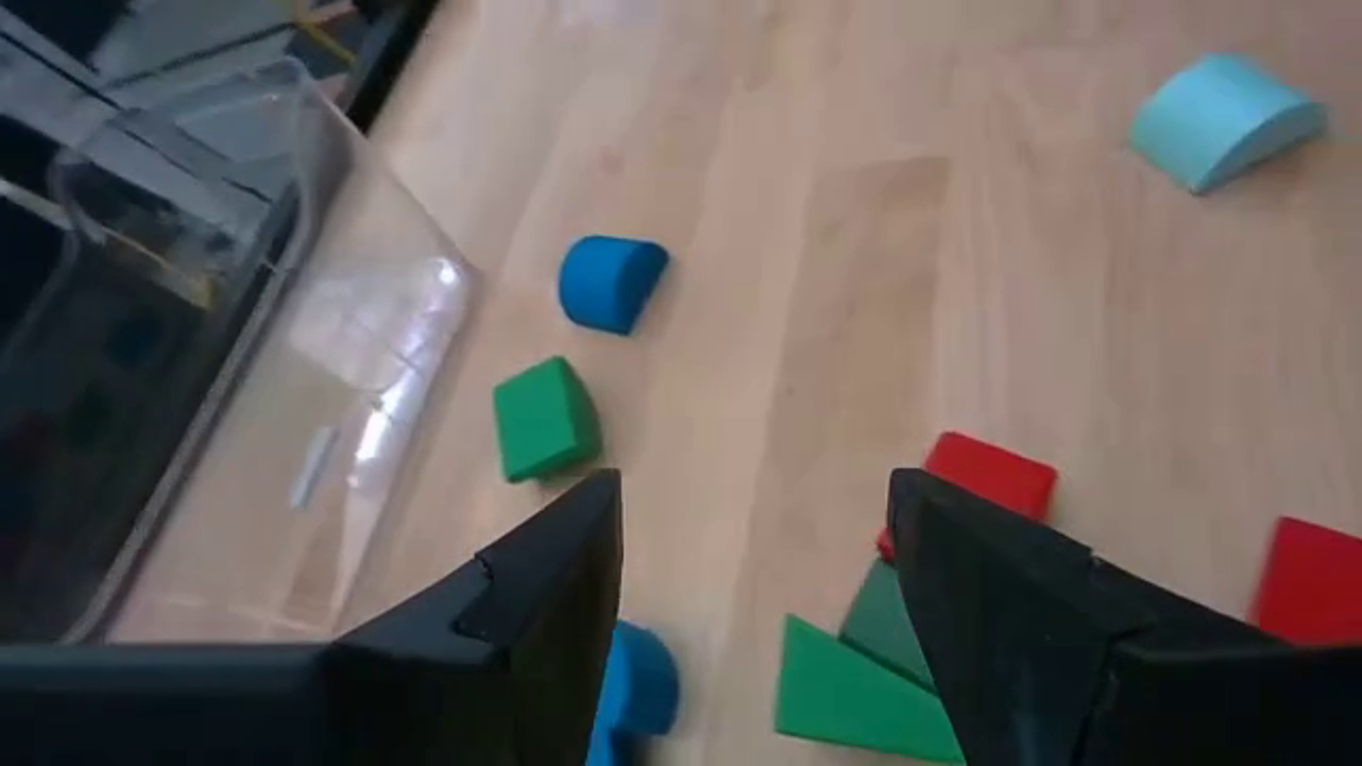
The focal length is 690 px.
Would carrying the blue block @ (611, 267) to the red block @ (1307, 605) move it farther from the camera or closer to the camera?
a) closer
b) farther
a) closer
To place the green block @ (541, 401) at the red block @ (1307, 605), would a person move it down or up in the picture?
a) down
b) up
a) down
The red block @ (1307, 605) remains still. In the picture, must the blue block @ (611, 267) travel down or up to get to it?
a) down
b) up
a) down
